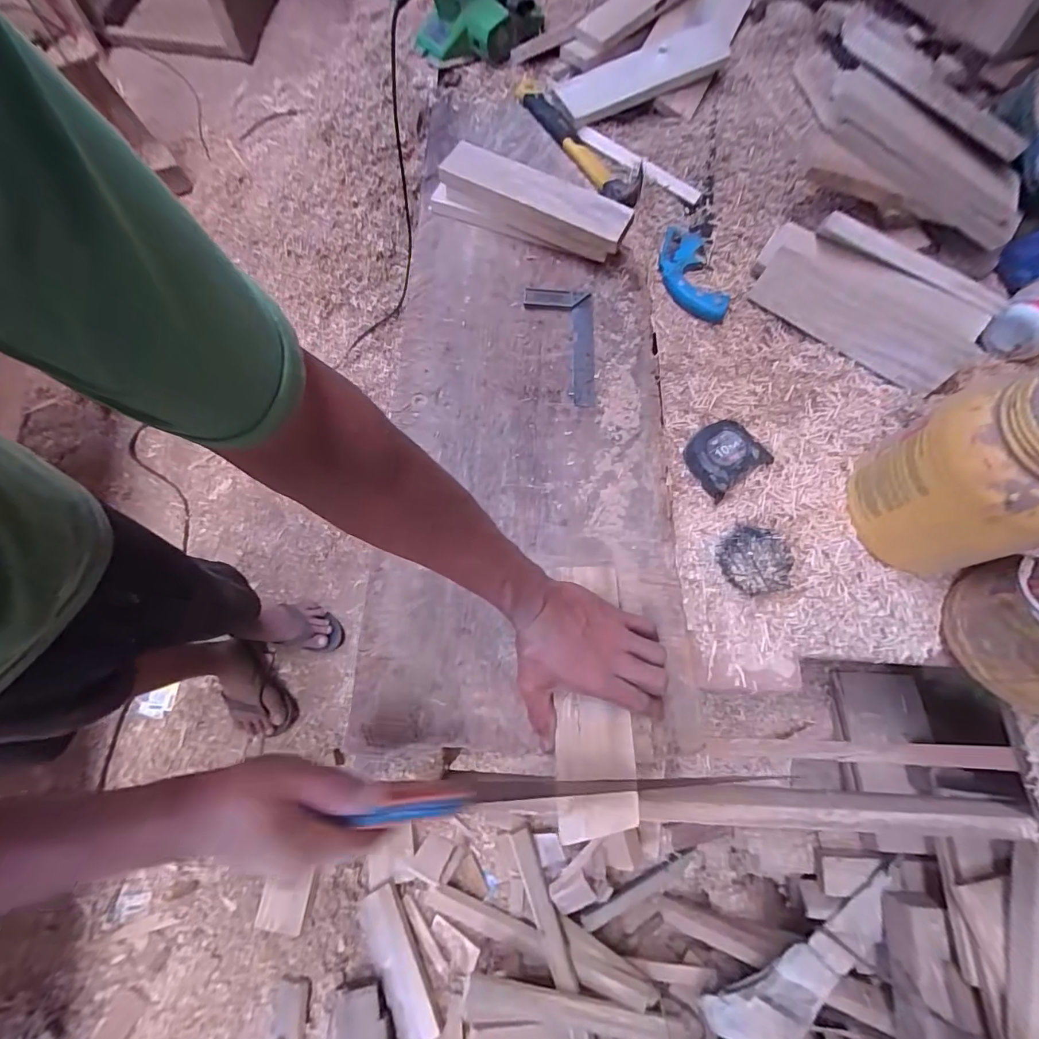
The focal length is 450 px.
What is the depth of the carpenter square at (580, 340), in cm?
61.7
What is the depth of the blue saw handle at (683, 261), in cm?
66.6
